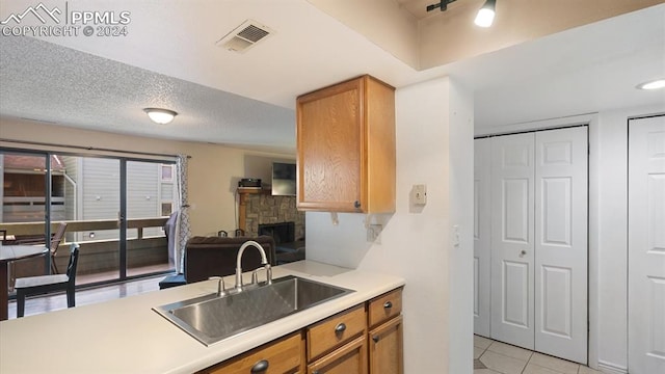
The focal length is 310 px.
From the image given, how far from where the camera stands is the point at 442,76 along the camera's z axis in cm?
176

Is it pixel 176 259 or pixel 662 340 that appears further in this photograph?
pixel 176 259

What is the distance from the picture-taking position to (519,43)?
1354 millimetres

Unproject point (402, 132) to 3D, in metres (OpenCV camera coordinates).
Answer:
(0.43, -0.34, 1.94)

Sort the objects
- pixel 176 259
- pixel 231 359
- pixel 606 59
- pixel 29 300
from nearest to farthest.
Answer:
pixel 231 359 → pixel 606 59 → pixel 29 300 → pixel 176 259

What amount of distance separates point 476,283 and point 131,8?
10.8 feet

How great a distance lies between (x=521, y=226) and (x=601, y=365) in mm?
1181

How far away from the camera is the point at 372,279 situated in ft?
6.20

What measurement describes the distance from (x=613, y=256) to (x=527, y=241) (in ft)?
1.90

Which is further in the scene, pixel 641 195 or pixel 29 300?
pixel 29 300

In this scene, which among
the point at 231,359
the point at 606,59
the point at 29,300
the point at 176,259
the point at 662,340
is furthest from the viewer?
the point at 176,259

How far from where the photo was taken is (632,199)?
2.39 m

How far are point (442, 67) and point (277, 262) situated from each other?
10.4 ft

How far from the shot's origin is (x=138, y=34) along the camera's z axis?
1.24 m

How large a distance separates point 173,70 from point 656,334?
365cm

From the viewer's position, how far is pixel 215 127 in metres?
4.34

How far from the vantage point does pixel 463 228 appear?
75.1 inches

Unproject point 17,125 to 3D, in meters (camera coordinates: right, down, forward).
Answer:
(-4.06, -0.80, 4.04)

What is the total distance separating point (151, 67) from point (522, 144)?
293 centimetres

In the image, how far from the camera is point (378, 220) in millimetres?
2045

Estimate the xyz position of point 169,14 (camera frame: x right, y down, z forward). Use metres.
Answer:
(-0.57, -0.61, 1.11)

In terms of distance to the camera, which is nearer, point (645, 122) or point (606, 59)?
point (606, 59)

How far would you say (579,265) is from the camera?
2584 millimetres
